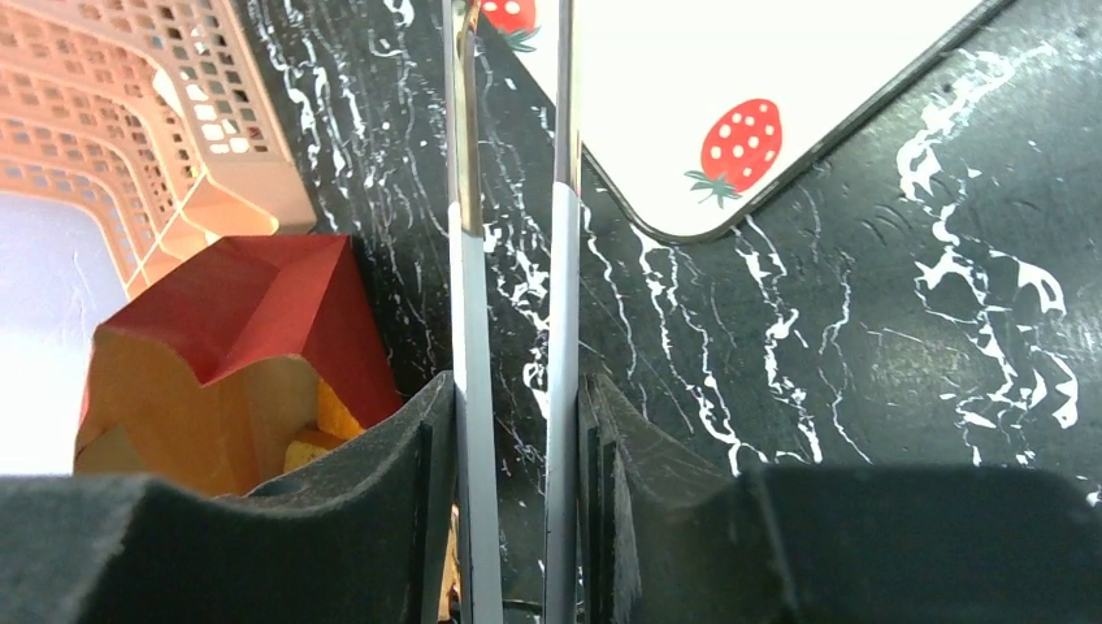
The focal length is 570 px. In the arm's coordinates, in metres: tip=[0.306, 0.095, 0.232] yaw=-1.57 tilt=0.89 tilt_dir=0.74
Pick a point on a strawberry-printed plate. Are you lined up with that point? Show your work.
Strawberry-printed plate: pixel (732, 83)
Where the gripper would land, going straight down: (776, 268)
Gap right in the picture ≈ -0.032 m
Gap up in the picture ≈ 0.099 m
Picture right, in the arm's axes = (cos(yaw), sin(yaw)) = (cos(-1.57), sin(-1.57)) = (0.001, -1.000)
Picture up, in the arm's axes = (-sin(yaw), cos(yaw)) = (1.000, 0.001)
Move = gap right × picture right + gap up × picture up = -0.032 × (0.001, -1.000) + 0.099 × (1.000, 0.001) = (0.099, 0.032) m
Goal = tip + move = (0.306, 0.095) + (0.099, 0.032) = (0.405, 0.127) m
Length of the move = √(0.099² + 0.032²) = 0.104 m
Lined up (within 0.02 m)? 0.104 ≥ 0.02, so no
